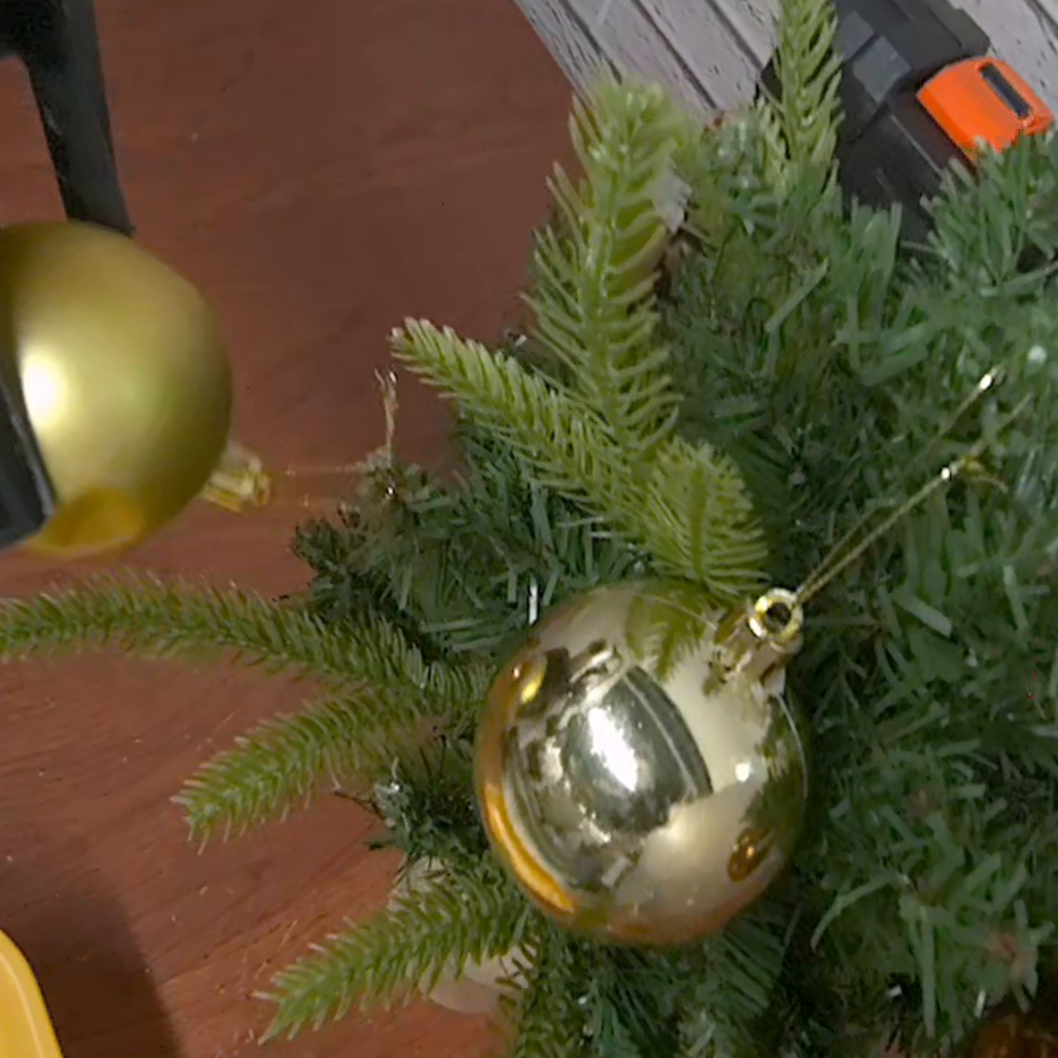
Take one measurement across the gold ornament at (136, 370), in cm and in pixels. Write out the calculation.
Real span ≈ 3.3 cm
Endpoints: (22, 398), (224, 350)
Span in pixels = sqrt((224 - 22)^2 + (398 - 350)^2) = 208 px
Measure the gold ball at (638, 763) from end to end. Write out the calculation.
Real span ≈ 5.5 cm
Endpoints: (476, 763), (804, 763)
Span in pixels = 804 - 476 = 328 px
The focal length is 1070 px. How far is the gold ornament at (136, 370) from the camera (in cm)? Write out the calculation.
Distance = focal length * real span / span in pixels = 1070 * 3.3 / 208 = 17.0 cm
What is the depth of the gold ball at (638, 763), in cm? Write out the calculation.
Distance = focal length * real span / span in pixels = 1070 * 5.5 / 328 = 17.9 cm
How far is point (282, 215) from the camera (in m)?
0.583
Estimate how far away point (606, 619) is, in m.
0.178
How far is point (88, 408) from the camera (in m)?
0.171
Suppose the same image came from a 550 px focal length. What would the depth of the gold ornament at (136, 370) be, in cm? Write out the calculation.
Distance = focal length * real span / span in pixels = 550 * 3.3 / 208 = 8.7 cm
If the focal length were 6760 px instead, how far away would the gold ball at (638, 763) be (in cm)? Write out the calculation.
Distance = focal length * real span / span in pixels = 6760 * 5.5 / 328 = 113.4 cm
